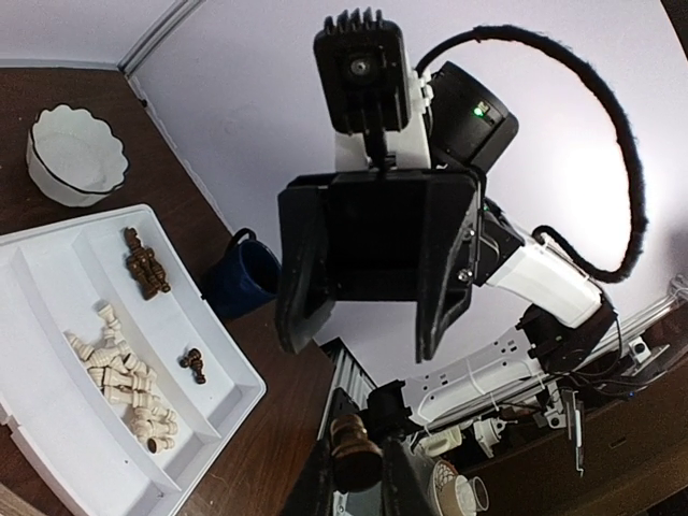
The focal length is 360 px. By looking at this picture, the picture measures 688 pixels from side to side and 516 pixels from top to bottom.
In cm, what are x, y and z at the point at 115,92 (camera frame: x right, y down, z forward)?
(-39.9, -29.4, 46.9)

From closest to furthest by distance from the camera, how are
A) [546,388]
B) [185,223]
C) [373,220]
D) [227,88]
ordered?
[373,220] → [185,223] → [227,88] → [546,388]

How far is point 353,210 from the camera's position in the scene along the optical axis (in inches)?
6.88

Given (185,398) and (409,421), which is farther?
(409,421)

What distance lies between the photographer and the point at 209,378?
15.54 inches

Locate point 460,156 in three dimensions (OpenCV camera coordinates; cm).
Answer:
(7.0, -7.3, 22.3)

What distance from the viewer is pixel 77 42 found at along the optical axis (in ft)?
1.254

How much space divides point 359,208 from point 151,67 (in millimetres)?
655

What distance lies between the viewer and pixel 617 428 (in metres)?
1.780

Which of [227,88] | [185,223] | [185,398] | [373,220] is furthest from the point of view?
[227,88]

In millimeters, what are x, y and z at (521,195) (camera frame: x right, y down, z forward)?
(294, -127, 576)

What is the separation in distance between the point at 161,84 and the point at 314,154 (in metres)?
0.340

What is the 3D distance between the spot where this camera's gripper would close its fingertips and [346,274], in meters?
0.110

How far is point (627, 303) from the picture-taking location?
0.621m

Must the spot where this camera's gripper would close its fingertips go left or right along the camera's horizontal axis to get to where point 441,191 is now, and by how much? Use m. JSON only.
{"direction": "right", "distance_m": 0.036}

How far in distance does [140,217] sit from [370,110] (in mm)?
356

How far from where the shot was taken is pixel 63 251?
0.954 ft

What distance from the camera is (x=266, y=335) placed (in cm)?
54.6

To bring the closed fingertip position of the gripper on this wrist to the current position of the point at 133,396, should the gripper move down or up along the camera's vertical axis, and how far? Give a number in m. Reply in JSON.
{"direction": "down", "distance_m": 0.062}

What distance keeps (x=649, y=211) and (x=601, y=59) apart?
30.8 centimetres

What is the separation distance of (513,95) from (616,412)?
2295 mm

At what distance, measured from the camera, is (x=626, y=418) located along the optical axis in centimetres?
176.2

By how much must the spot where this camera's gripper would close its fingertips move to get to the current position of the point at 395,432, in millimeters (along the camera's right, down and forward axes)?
(58, 180, 382)

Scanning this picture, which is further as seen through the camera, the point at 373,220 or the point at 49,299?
the point at 49,299

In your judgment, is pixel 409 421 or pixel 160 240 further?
pixel 409 421

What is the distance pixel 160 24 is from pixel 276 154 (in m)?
0.348

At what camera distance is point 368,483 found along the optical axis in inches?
3.40
